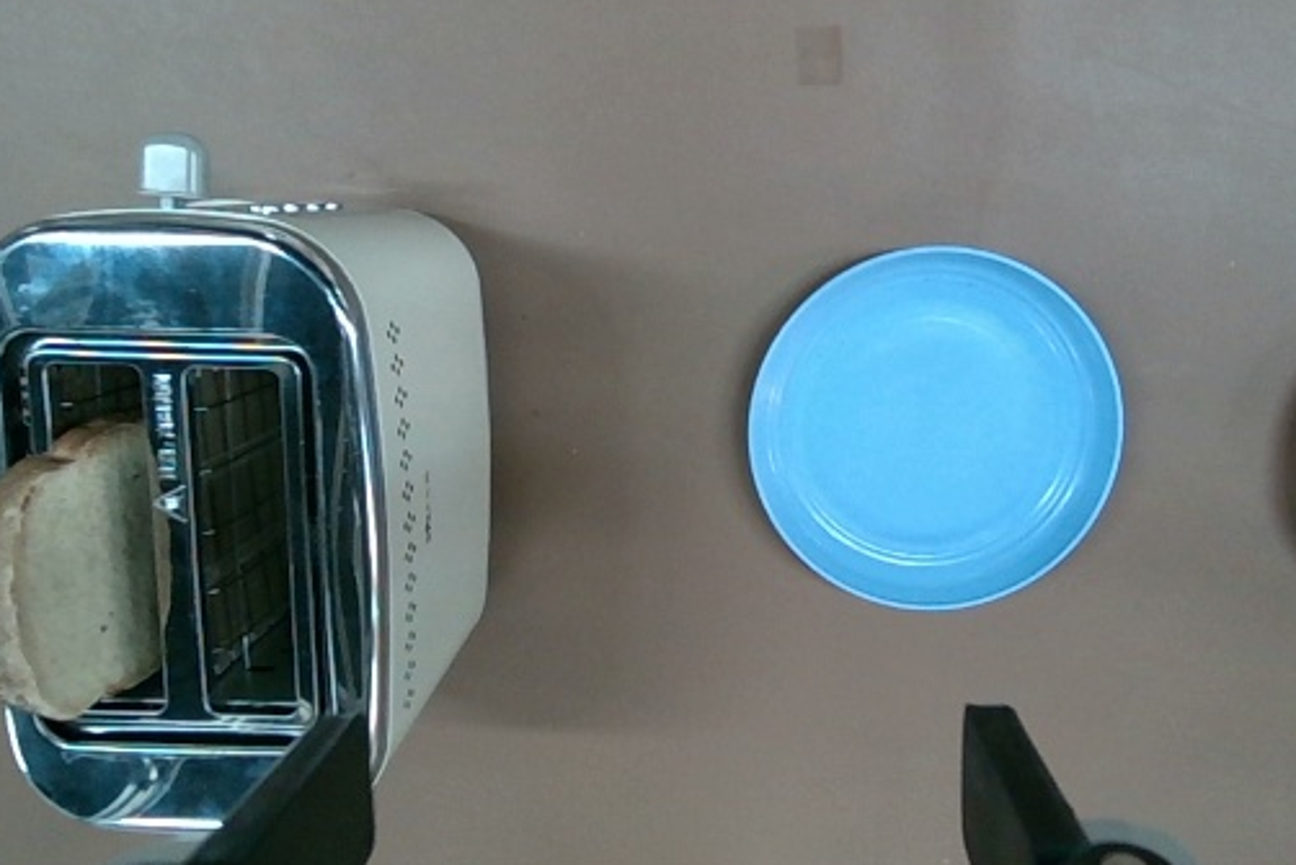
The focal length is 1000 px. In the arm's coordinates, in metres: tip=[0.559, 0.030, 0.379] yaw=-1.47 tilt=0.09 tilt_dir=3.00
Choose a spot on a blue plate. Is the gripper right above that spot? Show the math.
Blue plate: pixel (938, 406)
Going straight down, the gripper lands at: (733, 342)
Error right in the image ~ 0.111 m
Error up in the image ~ -0.036 m
Image right, in the arm's axes = (cos(yaw), sin(yaw)) = (cos(-1.47), sin(-1.47)) = (0.101, -0.995)
Image up, in the arm's axes = (-sin(yaw), cos(yaw)) = (0.995, 0.101)
Move = error right * image right + error up * image up = 0.111 * (0.101, -0.995) + (-0.036) * (0.995, 0.101) = (-0.025, -0.114) m
Goal = tip + move = (0.559, 0.030) + (-0.025, -0.114) = (0.534, -0.084) m
Length of the move = sqrt((-0.025)**2 + (-0.114)**2) = 0.117 m
Lined up (within 0.02 m)? 0.117 >= 0.02, so no
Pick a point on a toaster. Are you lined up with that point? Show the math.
Toaster: pixel (295, 349)
Going straight down, the gripper lands at: (733, 342)
Error right in the image ~ -0.154 m
Error up in the image ~ 0.031 m
Image right, in the arm's axes = (cos(yaw), sin(yaw)) = (cos(-1.47), sin(-1.47)) = (0.101, -0.995)
Image up, in the arm's axes = (-sin(yaw), cos(yaw)) = (0.995, 0.101)
Move = error right * image right + error up * image up = -0.154 * (0.101, -0.995) + 0.031 * (0.995, 0.101) = (0.015, 0.156) m
Goal = tip + move = (0.559, 0.030) + (0.015, 0.156) = (0.574, 0.186) m
Length of the move = sqrt(0.015**2 + 0.156**2) = 0.157 m
Lined up (within 0.02 m)? 0.157 >= 0.02, so no
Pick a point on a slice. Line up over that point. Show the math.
Slice: pixel (70, 543)
Going straight down, the gripper lands at: (733, 342)
Error right in the image ~ -0.236 m
Error up in the image ~ -0.036 m
Image right, in the arm's axes = (cos(yaw), sin(yaw)) = (cos(-1.47), sin(-1.47)) = (0.101, -0.995)
Image up, in the arm's axes = (-sin(yaw), cos(yaw)) = (0.995, 0.101)
Move = error right * image right + error up * image up = -0.236 * (0.101, -0.995) + (-0.036) * (0.995, 0.101) = (-0.060, 0.231) m
Goal = tip + move = (0.559, 0.030) + (-0.060, 0.231) = (0.499, 0.261) m
Length of the move = sqrt((-0.060)**2 + 0.231**2) = 0.239 m
Lined up before moving (within 0.02 m)? 0.239 >= 0.02, so no
